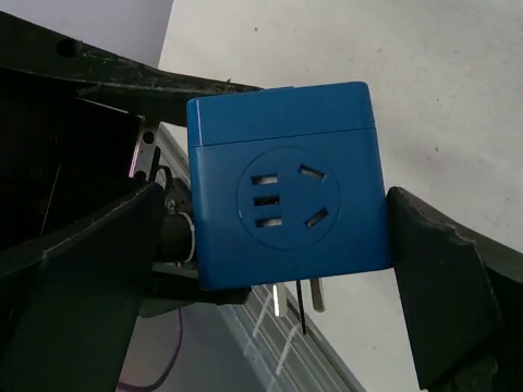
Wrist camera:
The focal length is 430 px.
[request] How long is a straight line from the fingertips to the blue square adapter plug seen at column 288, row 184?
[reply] 1.9 centimetres.
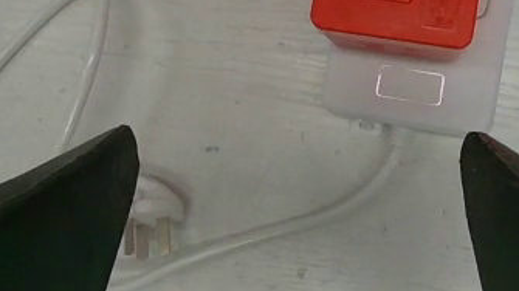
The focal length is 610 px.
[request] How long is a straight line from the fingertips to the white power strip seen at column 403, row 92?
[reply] 13.2 centimetres.
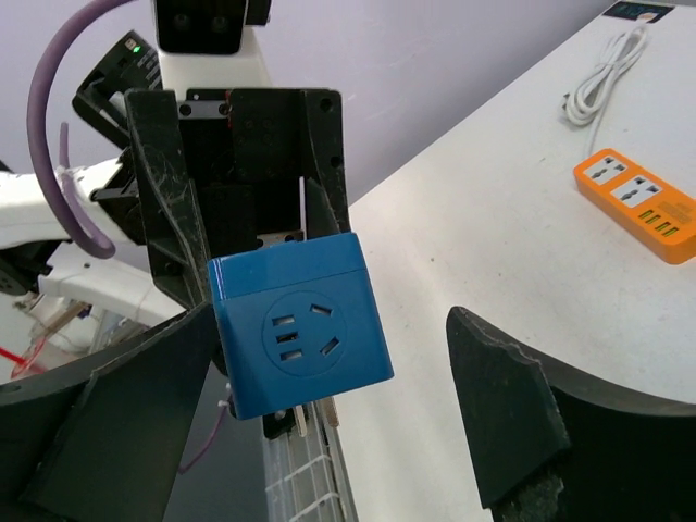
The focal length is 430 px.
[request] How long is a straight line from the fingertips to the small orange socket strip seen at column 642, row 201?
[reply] 41.4 centimetres.
